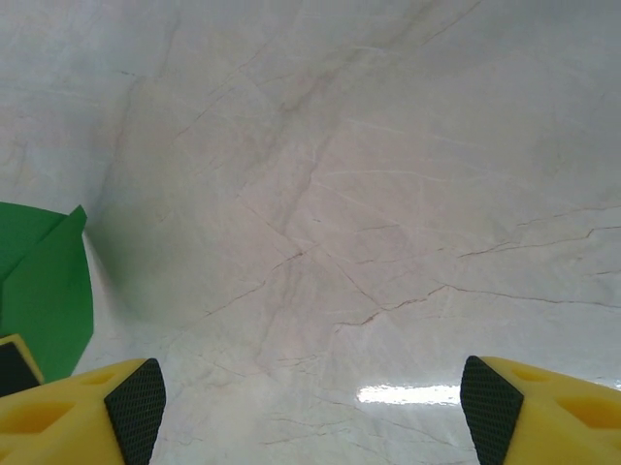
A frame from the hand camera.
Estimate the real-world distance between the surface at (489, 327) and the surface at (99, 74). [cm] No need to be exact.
33
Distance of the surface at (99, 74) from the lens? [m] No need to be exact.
0.31
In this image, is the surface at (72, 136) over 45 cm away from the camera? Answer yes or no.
no
